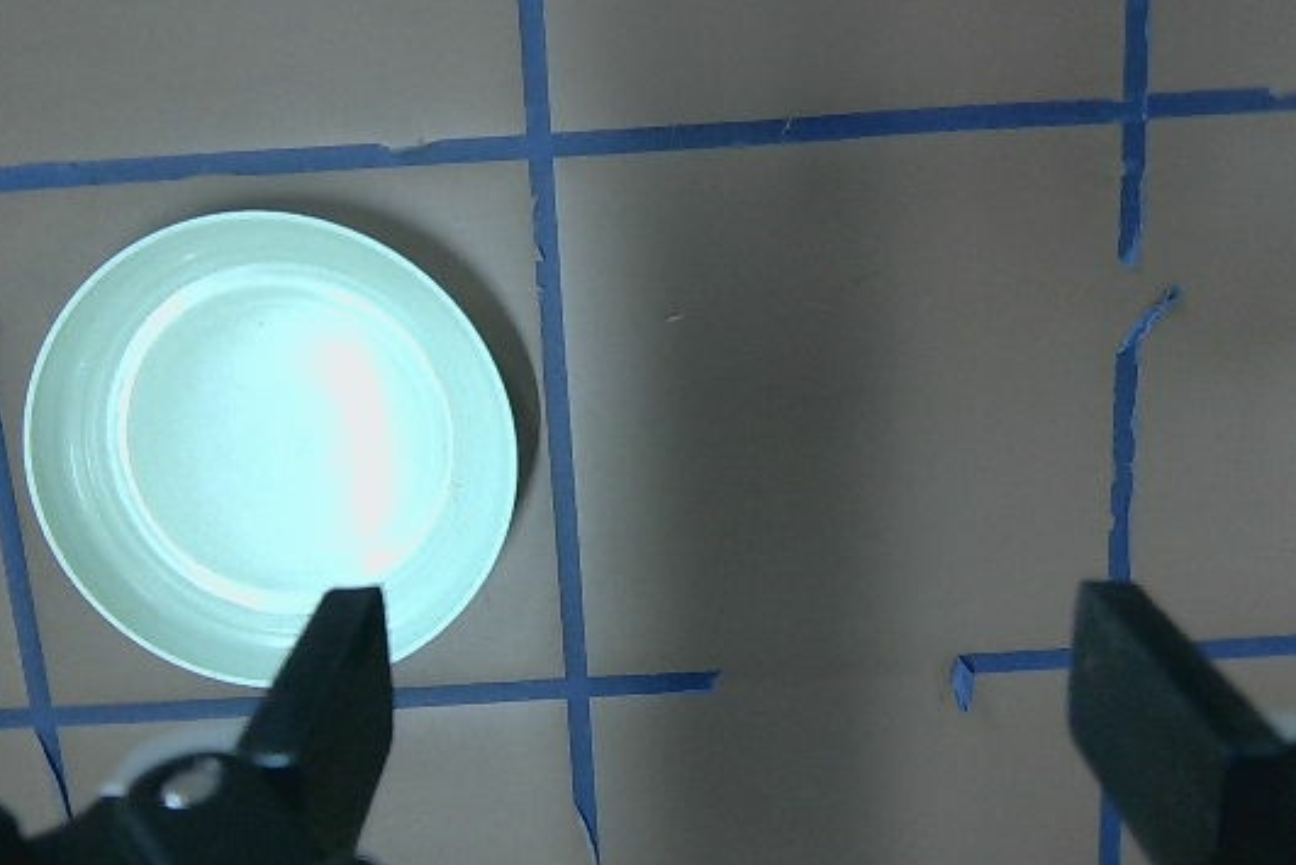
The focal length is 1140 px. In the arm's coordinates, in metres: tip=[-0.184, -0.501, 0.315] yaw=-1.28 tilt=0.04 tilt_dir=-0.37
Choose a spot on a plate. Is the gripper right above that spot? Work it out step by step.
Plate: at (271, 415)
Going straight down, the gripper lands at: (672, 298)
Gap right in the image ≈ -0.168 m
Gap up in the image ≈ -0.046 m
Image right, in the arm's axes = (cos(yaw), sin(yaw)) = (cos(-1.28), sin(-1.28)) = (0.287, -0.958)
Image up, in the arm's axes = (-sin(yaw), cos(yaw)) = (0.958, 0.287)
Move = gap right · image right + gap up · image up = -0.168 · (0.287, -0.958) + (-0.046) · (0.958, 0.287) = (-0.092, 0.148) m
Target = tip + move = (-0.184, -0.501) + (-0.092, 0.148) = (-0.276, -0.353) m
Distance to move = √((-0.092)² + 0.148²) = 0.174 m
Lined up (within 0.02 m)? 0.174 ≥ 0.02, so no
